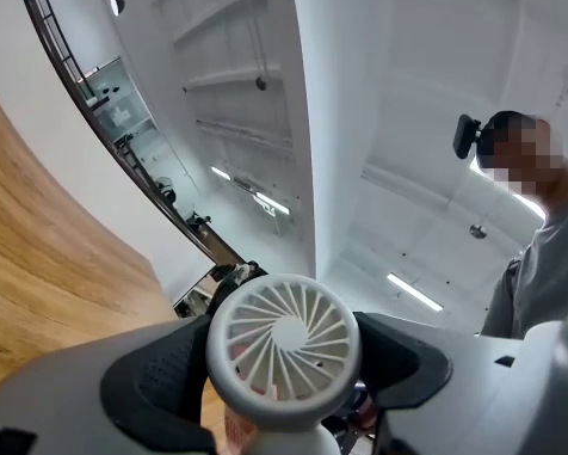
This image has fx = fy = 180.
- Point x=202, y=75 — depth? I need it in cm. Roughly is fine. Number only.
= 352
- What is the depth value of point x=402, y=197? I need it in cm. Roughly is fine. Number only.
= 258
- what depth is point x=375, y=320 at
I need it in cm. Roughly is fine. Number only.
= 7
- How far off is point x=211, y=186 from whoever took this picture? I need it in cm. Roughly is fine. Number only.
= 639
